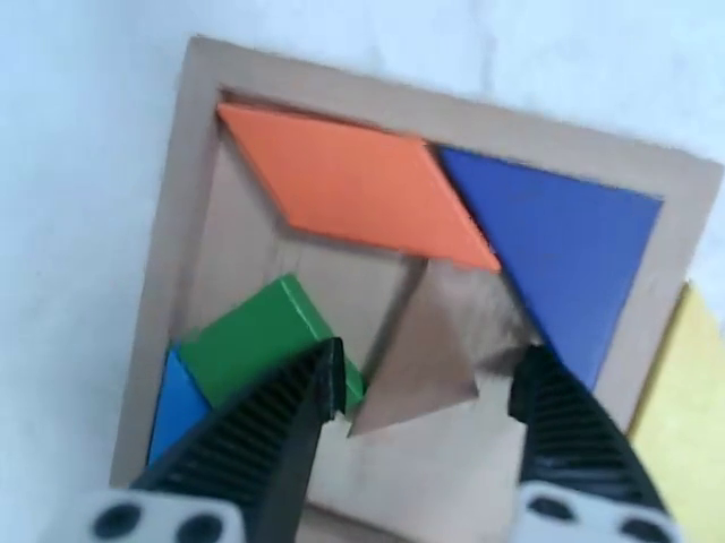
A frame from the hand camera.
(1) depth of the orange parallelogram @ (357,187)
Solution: 0.118 m.
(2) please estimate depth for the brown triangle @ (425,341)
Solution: 0.124 m.
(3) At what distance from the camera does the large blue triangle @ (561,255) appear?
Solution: 0.114 m.
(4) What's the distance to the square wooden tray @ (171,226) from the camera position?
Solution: 0.130 m.
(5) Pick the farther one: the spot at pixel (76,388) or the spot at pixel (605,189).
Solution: The spot at pixel (76,388).
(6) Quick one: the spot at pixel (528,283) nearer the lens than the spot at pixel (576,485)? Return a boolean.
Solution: False
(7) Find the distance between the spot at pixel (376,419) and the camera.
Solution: 0.132 m.
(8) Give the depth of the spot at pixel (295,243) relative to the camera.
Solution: 0.130 m.
